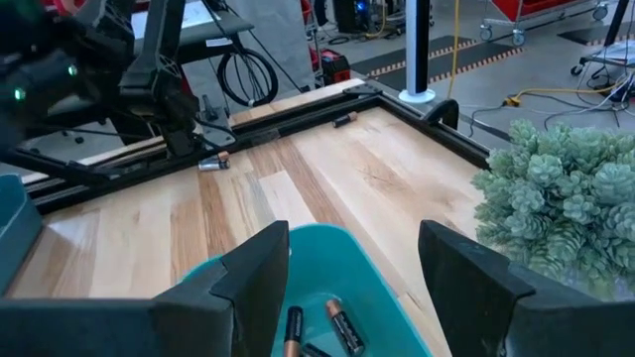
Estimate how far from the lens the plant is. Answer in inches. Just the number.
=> 8.6
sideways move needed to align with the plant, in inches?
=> right by 5.8
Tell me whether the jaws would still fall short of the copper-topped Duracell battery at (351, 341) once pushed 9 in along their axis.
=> No
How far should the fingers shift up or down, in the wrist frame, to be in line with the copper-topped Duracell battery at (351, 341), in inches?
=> down by 6.0
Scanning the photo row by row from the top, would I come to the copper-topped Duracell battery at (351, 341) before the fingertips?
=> No
